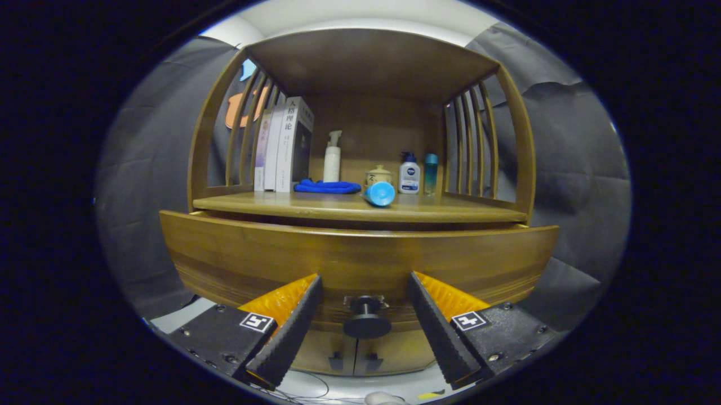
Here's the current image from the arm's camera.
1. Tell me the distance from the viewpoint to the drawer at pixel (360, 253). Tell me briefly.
The depth of the drawer at pixel (360, 253) is 13.9 cm.
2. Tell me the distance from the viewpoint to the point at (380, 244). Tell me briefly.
The depth of the point at (380, 244) is 13.9 cm.
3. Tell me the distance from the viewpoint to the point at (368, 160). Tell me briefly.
The depth of the point at (368, 160) is 58.0 cm.
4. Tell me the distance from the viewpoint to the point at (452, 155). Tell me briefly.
The depth of the point at (452, 155) is 53.1 cm.
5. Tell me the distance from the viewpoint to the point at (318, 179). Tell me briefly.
The depth of the point at (318, 179) is 55.7 cm.
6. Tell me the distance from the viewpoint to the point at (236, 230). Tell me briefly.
The depth of the point at (236, 230) is 13.3 cm.
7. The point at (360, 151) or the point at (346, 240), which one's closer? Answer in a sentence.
When the point at (346, 240) and the point at (360, 151) are compared by distance to the camera, the closer is the point at (346, 240).
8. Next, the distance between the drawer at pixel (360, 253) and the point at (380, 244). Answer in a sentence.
The estimated distance from the point at (380, 244) to the drawer at pixel (360, 253) is 1.7 cm.
